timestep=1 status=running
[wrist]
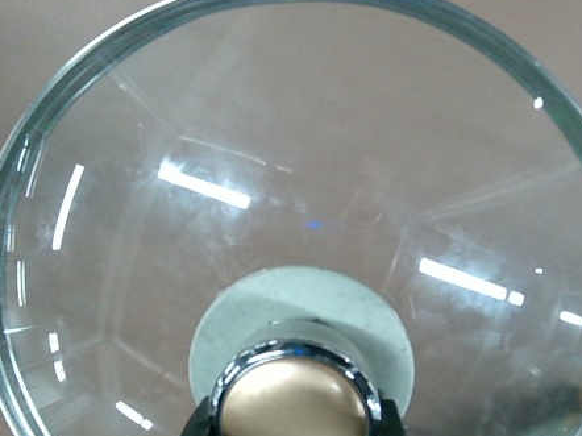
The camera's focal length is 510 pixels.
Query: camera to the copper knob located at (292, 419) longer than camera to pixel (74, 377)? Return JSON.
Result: {"value": false}
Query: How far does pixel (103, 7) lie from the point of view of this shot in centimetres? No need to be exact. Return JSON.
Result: {"value_cm": 40}
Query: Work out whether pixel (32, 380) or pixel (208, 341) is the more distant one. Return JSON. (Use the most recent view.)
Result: {"value": "pixel (32, 380)"}
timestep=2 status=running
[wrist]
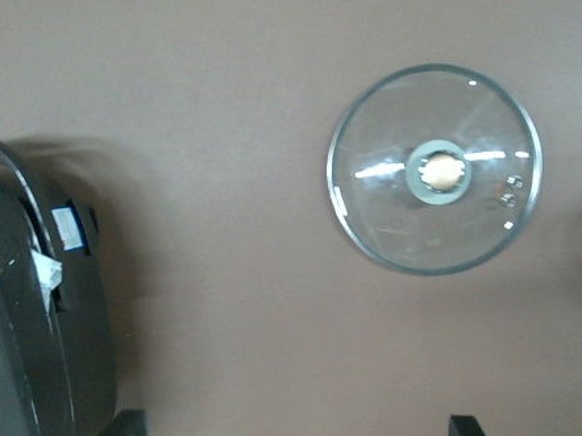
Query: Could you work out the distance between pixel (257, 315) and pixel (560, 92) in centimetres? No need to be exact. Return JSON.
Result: {"value_cm": 43}
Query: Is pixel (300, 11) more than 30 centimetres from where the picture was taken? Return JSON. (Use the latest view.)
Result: {"value": true}
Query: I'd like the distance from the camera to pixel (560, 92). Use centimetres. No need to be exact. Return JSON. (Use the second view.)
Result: {"value_cm": 56}
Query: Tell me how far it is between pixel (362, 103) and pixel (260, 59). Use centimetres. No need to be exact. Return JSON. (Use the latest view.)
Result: {"value_cm": 13}
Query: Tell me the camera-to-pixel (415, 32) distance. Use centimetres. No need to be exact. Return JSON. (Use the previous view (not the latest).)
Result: {"value_cm": 35}
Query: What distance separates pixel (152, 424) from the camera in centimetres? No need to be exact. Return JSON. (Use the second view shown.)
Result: {"value_cm": 65}
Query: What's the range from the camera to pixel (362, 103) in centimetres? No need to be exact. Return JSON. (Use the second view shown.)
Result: {"value_cm": 59}
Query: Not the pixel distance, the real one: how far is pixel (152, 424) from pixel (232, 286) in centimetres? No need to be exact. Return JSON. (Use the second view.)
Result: {"value_cm": 21}
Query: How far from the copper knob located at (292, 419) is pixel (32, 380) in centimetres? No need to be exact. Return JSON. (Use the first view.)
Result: {"value_cm": 13}
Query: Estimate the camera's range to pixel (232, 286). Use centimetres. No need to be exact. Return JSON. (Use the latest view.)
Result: {"value_cm": 62}
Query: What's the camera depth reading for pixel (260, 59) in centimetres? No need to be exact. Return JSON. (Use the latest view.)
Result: {"value_cm": 60}
